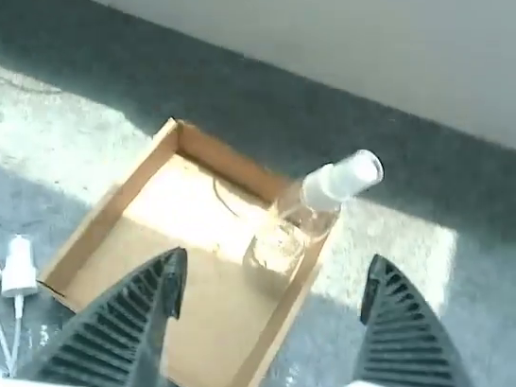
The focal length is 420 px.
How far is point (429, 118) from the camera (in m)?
0.400
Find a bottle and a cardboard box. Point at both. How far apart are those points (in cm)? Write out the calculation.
Bottle: pixel (302, 215), depth ≈ 25.3 cm
Cardboard box: pixel (196, 196), depth ≈ 34.5 cm
Gap in the image plane ≈ 7.0 cm
Depth gap = 34.5 - 25.3 = 9.2 cm
Total distance = √(gap in the image plane² + depth gap²) = √(7.0² + 9.2²) = 11.6 cm
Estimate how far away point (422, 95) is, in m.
0.378
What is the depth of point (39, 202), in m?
0.335
